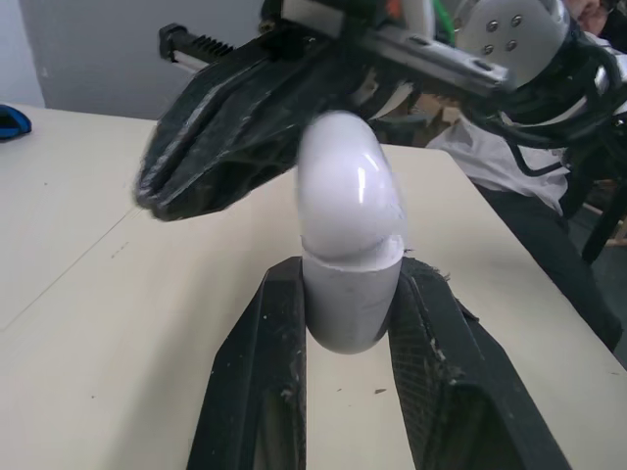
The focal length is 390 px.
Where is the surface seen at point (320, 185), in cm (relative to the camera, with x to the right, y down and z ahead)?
(0.1, -0.9, 6.9)

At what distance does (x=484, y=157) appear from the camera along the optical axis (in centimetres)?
94.2

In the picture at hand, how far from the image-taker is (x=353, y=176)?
2.68 inches

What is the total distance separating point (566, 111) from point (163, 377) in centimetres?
26.5

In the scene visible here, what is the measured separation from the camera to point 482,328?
0.218 feet

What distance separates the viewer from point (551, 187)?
0.940m

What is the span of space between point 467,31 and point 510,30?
0.019m

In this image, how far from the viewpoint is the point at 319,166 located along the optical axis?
0.234 ft

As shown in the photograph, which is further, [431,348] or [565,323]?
[565,323]

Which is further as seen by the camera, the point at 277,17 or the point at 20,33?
the point at 20,33

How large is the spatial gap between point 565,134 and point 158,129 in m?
0.221

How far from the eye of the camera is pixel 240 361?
6.3 centimetres

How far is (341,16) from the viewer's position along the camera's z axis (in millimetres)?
103

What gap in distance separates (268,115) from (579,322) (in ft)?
1.048

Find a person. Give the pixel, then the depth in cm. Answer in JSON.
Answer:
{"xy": [489, 158], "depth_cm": 93.9}

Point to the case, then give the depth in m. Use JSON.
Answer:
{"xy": [349, 255], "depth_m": 0.069}

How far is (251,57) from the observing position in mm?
100

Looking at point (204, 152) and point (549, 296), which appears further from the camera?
point (549, 296)

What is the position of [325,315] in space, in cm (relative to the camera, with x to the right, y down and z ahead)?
(0.2, 1.6, 7.8)
